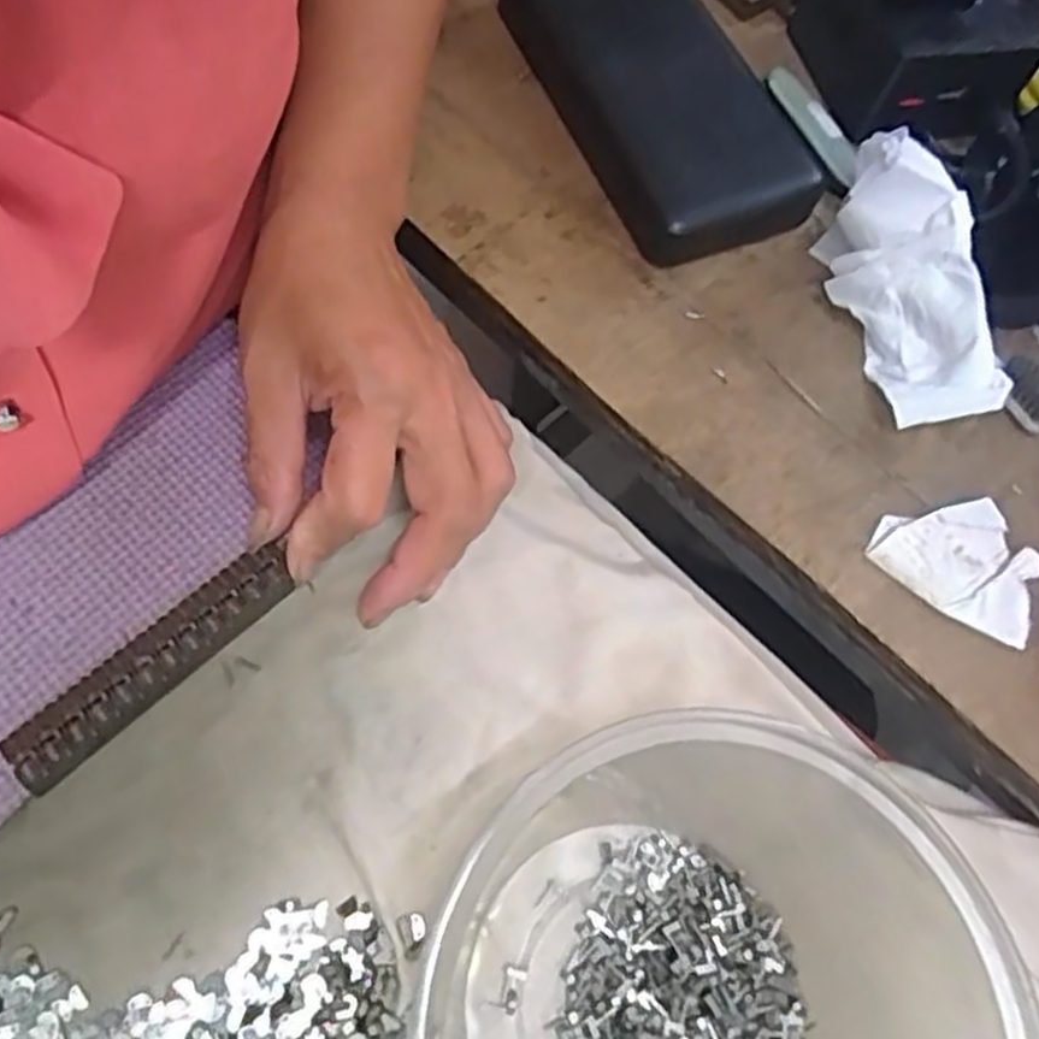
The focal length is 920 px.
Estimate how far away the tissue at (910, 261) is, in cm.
32.4
